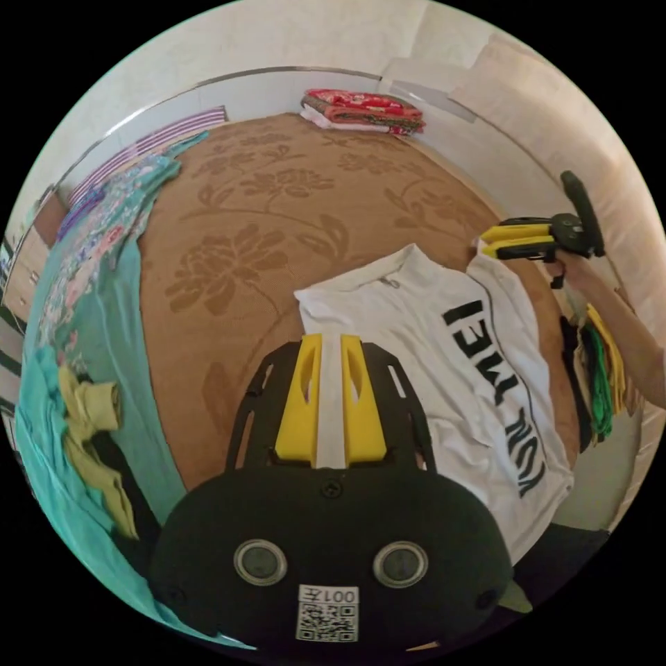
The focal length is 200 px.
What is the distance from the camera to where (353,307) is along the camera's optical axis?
259 mm

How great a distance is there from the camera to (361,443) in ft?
0.214

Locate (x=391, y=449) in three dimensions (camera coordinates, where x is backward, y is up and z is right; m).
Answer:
(-0.063, -0.040, 0.020)

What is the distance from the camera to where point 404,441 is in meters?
0.065

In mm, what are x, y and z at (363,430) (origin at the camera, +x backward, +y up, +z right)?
(-70, -34, 10)

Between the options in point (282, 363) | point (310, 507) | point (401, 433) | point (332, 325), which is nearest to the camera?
point (310, 507)

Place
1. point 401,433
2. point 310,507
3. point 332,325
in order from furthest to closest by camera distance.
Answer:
point 332,325 > point 401,433 > point 310,507

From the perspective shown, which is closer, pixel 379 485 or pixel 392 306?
pixel 379 485

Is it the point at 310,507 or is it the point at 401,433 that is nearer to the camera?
the point at 310,507

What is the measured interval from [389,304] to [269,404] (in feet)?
0.746

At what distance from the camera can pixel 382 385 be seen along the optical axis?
3.47 inches

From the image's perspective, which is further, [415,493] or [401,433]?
[401,433]

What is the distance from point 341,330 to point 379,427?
0.181 meters

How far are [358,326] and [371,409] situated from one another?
179 mm

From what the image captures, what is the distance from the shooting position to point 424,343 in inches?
9.87

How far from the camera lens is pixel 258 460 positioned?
0.187 feet

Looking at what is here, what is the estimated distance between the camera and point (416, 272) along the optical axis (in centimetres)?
28.3

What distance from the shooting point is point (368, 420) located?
73 mm

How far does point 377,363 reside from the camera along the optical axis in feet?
0.329

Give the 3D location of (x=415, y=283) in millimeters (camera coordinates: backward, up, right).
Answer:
(-280, 86, 120)

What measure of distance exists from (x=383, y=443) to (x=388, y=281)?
255 mm

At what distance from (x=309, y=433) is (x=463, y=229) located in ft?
1.759
